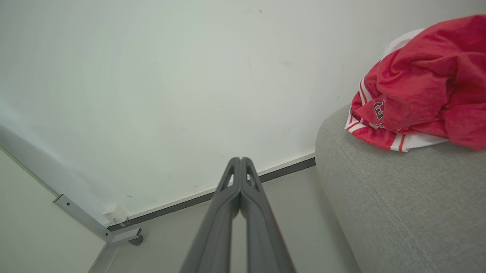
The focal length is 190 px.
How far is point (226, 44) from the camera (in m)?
0.546
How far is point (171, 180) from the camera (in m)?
0.839
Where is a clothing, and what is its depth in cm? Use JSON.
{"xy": [419, 103], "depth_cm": 19.6}
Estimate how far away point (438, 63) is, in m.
0.174
